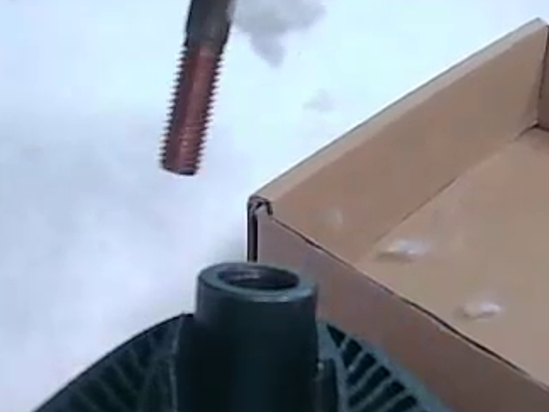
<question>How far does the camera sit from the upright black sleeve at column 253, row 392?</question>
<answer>11.5 cm</answer>
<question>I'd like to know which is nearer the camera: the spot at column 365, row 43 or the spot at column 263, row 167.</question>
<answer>the spot at column 263, row 167</answer>
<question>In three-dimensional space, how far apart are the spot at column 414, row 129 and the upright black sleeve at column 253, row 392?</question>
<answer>12.7 cm</answer>
